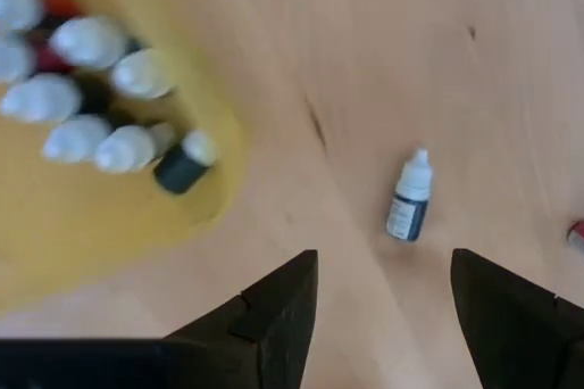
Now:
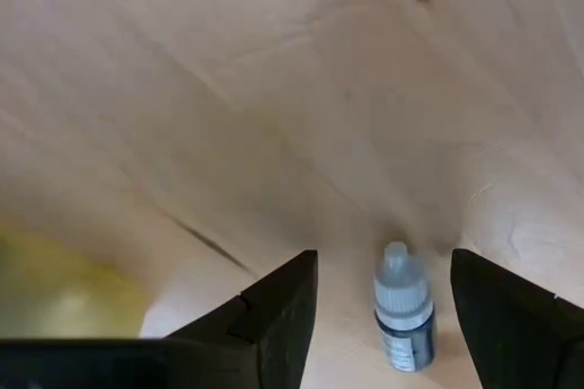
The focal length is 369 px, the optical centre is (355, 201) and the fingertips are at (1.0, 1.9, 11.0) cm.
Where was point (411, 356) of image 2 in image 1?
[410, 224]
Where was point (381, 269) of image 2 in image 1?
[411, 157]
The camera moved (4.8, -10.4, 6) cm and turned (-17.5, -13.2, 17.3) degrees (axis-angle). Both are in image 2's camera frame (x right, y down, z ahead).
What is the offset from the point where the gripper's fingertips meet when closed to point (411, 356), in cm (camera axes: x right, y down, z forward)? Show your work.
Same point in image 1: (410, 224)
Lens distortion: small
With the camera's turn undone = (410, 224) rotated by (17.5, 13.2, -17.3) degrees = (492, 75)
Shift in y = 75 - 356 = -281 px
Pixels from centre = 75 - 201 = -126 px
Depth = (focal length * move down - pixels from centre * move ahead) / shift = (369 * (-10.4) - (-126) * 6) / (-281) = (-3837.6 - (-756)) / (-281) = -3081.6 / (-281) = 11.0 cm
Right of the camera = (x - centre x) * depth / focal length = (411 - 355) * 11.0 / 369 = 1.7 cm
Down from the camera = (y - centre y) * depth / focal length = (356 - 201) * 11.0 / 369 = 4.6 cm
Offset = (right, down, depth) - fingertips = (1.7, 4.6, 11.0) - (1.0, 1.9, 11.0) = (0.7, 2.7, 0.0) cm
Would closing now pinch that exact spot? no
